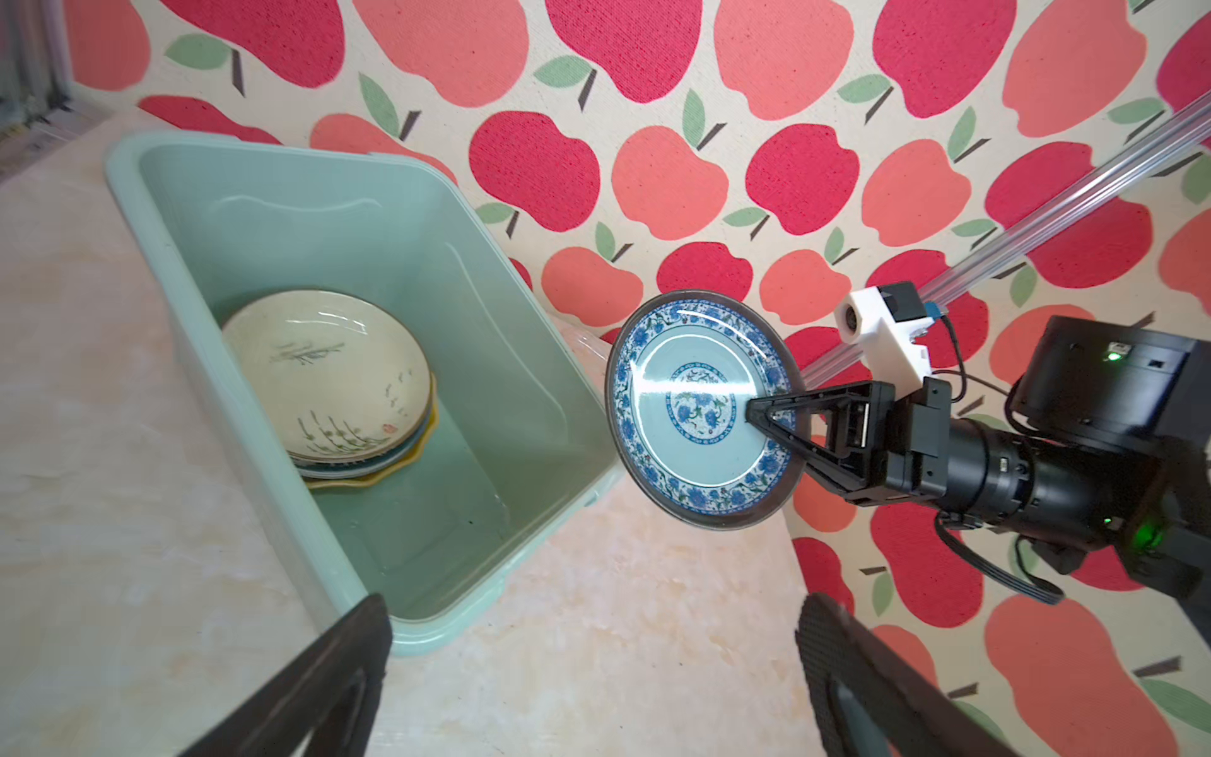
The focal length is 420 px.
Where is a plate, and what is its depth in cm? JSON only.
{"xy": [700, 356], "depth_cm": 30.7}
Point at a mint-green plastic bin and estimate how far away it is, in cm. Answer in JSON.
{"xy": [250, 222], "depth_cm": 35.3}
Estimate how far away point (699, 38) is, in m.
0.501
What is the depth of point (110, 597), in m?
0.290
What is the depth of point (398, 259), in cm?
47.7
